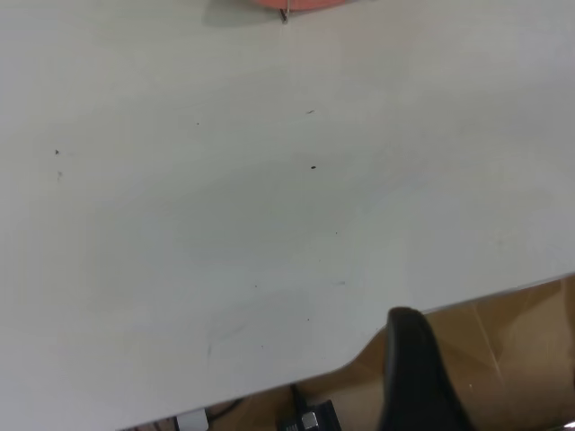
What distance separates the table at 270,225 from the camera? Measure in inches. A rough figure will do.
approximately 17 inches

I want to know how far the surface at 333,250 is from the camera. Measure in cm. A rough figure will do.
approximately 43 centimetres

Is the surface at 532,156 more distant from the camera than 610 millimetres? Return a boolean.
false

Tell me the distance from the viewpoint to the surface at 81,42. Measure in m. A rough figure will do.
approximately 0.49 metres

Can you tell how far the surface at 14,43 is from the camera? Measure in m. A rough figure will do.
approximately 0.50 metres

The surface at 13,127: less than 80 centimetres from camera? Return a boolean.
true

